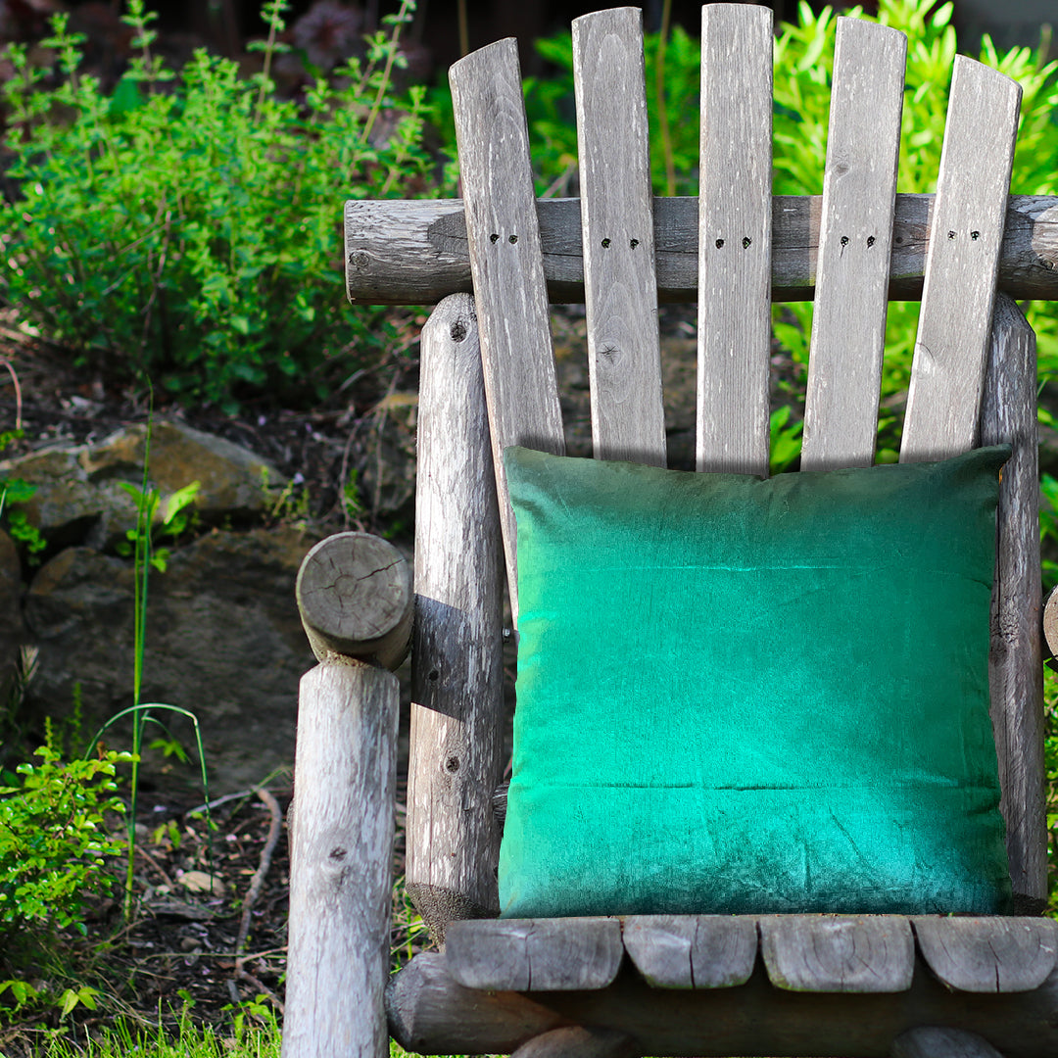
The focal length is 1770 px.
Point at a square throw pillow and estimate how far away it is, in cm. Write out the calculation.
Position in the image: (753, 692)
Edges: (520, 700), (986, 679)
Apparent size = sqrt((986 - 520)^2 + (700 - 679)^2) = 466 px
Real size: about 39.2 cm
Distance from the camera = focal length * real size / apparent size = 1770 * 39.2 / 466 = 148.9 cm
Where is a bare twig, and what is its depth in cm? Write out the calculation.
Position in the image: (253, 900)
Edges: (236, 1002), (269, 794)
Apparent size = sqrt((269 - 236)^2 + (1002 - 794)^2) = 211 px
Real size: about 25.6 cm
Distance from the camera = focal length * real size / apparent size = 1770 * 25.6 / 211 = 214.7 cm
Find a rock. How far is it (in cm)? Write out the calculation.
Position in the image: (185, 649)
Edges: (24, 615), (306, 670)
Apparent size = sqrt((306 - 24)^2 + (670 - 615)^2) = 287 px
Real size: about 37.7 cm
Distance from the camera = focal length * real size / apparent size = 1770 * 37.7 / 287 = 232.5 cm
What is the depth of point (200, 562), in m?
2.324
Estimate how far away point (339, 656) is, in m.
1.503
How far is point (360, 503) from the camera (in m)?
2.436
